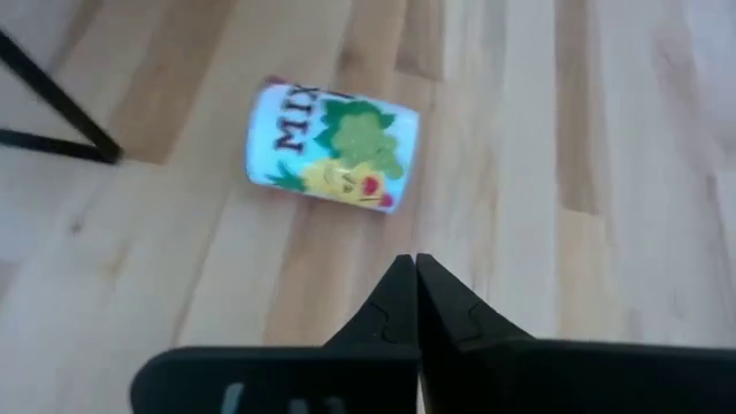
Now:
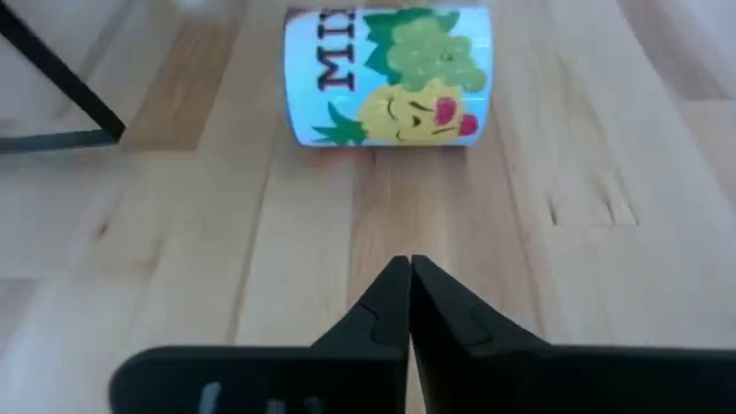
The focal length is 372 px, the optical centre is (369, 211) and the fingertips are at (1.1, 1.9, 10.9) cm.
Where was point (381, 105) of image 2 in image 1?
[320, 171]
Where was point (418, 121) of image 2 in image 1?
[347, 189]
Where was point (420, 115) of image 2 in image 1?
[350, 185]
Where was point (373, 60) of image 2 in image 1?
[320, 137]
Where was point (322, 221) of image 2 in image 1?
[261, 250]
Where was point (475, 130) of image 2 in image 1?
[391, 205]
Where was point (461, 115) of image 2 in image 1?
[382, 192]
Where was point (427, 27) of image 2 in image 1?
[368, 121]
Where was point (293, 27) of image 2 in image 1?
[267, 94]
